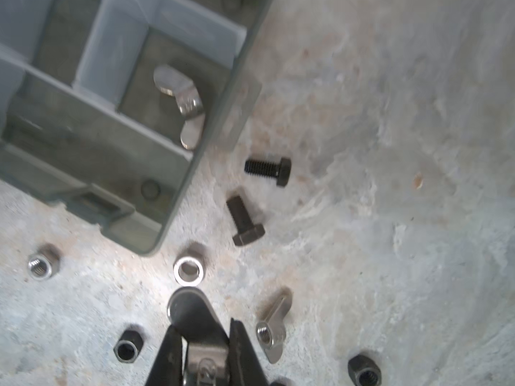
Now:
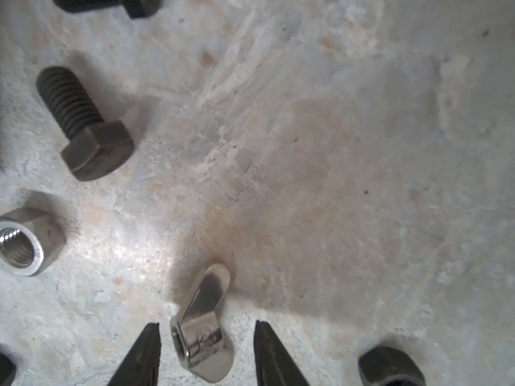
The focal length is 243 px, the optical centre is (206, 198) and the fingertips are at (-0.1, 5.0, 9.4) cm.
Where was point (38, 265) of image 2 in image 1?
[198, 282]
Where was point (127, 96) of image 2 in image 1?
[259, 209]
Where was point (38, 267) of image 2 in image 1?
[197, 283]
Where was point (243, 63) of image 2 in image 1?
[315, 207]
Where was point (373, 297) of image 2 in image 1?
[359, 326]
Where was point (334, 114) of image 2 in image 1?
[351, 236]
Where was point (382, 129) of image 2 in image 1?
[370, 247]
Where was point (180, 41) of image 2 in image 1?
[289, 193]
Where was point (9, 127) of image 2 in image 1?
[195, 209]
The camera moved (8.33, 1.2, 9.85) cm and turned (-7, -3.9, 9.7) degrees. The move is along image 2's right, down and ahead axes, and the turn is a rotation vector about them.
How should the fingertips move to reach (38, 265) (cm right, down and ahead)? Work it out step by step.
Match in image 1: (198, 282)
Lens distortion: small
With the camera's turn undone = (198, 282) rotated by (7, 3.9, -9.7) degrees = (226, 249)
Disparity in x = 226 − 38 = 188 px
Pixels from centre = 226 − 206 = 20 px
Depth = (focal length × move right − pixels from centre × move ahead) / disparity = (243 × 8.33 − 20 × 9.85) / 188 = (2024.19 − 197) / 188 = 1827.19 / 188 = 9.7 cm
Right of the camera ≈ -6.7 cm
Down from the camera ≈ 2.5 cm
Offset = (right, down, depth) − fingertips = (-6.7, 2.5, 9.7) − (-0.1, 5.0, 9.4) = (-6.6, -2.5, 0.3) cm
Between the fingers? no
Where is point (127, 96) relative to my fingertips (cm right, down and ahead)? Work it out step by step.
Match in image 1: (259, 209)
Lens distortion: small
With the camera's turn undone = (259, 209) rotated by (7, 3.9, -9.7) degrees = (275, 169)
Disparity in x = 275 − 127 = 148 px
Pixels from centre = 275 − 206 = 69 px
Depth = (focal length × move right − pixels from centre × move ahead) / disparity = (243 × 8.33 − 69 × 9.85) / 148 = (2024.19 − 679.65) / 148 = 1344.54 / 148 = 9.1 cm
Right of the camera ≈ -2.9 cm
Down from the camera ≈ -3.6 cm
Offset = (right, down, depth) − fingertips = (-2.9, -3.6, 9.1) − (-0.1, 5.0, 9.4) = (-2.8, -8.6, -0.3) cm
Between the fingers? no
